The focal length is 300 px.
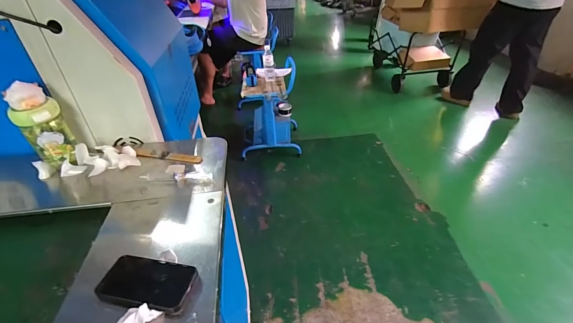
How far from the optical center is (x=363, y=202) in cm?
155.7

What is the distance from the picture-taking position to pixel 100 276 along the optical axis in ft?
1.58

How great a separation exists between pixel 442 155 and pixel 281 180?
1115 millimetres

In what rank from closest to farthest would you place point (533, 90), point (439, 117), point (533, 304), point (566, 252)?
point (533, 304), point (566, 252), point (533, 90), point (439, 117)

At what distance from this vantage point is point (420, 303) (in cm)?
117.5

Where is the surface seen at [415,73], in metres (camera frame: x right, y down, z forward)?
(1.123, -0.768, 2.575)

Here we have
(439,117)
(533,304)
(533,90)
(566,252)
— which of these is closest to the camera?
(533,304)

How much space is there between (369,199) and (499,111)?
1592mm

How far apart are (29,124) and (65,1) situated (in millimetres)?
274

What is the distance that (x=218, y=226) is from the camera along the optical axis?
1.899 feet

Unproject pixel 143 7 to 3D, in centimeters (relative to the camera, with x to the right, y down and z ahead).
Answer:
(-42.4, -45.7, 87.9)

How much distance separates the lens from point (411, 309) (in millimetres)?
1155

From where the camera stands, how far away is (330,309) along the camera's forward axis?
3.835 ft

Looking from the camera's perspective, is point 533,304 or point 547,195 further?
point 547,195

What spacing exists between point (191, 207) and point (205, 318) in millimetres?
240

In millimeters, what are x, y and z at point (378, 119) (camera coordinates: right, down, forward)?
(719, -330, 2309)

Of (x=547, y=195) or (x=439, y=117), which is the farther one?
(x=439, y=117)

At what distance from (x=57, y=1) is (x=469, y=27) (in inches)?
98.97

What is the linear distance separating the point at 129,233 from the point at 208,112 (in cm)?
191.4

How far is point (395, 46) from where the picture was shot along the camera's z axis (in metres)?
2.63

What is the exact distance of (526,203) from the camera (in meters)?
1.59

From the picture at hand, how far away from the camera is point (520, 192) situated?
65.29 inches

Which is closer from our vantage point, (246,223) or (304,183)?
(246,223)
